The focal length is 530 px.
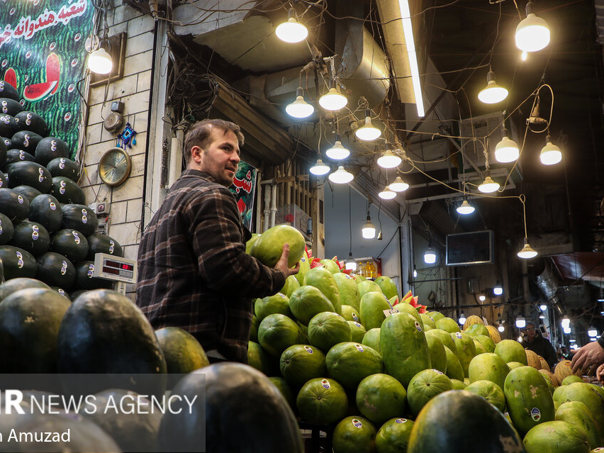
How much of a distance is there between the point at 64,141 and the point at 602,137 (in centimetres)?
1051

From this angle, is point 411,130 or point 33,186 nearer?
point 33,186

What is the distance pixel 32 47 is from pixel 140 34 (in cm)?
206

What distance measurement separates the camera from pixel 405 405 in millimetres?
2190

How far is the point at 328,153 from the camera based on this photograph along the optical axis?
705cm

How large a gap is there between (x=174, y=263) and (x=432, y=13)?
21.0 ft

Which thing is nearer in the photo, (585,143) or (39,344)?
(39,344)

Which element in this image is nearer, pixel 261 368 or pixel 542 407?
pixel 542 407

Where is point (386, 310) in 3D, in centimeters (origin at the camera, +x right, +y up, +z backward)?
(49, -49, -307)

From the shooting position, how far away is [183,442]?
0.68 m

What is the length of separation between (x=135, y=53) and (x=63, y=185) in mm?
2050

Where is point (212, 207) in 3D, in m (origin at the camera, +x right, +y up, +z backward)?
(-0.34, 0.07, -2.07)

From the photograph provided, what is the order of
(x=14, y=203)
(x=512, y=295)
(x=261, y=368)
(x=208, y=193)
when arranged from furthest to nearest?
(x=512, y=295) > (x=14, y=203) > (x=261, y=368) > (x=208, y=193)

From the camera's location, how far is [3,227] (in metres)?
5.01

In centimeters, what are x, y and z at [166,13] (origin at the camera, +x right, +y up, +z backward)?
(-166, 262, -675)

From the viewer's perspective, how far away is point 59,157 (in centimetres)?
677

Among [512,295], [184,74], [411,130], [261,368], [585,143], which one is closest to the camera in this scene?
[261,368]

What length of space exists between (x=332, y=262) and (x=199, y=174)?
5.60 feet

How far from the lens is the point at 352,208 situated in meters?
12.0

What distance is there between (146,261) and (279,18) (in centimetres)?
484

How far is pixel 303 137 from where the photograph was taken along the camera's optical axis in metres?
8.83

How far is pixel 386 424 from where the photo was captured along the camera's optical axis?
2098 mm

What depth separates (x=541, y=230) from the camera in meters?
16.7
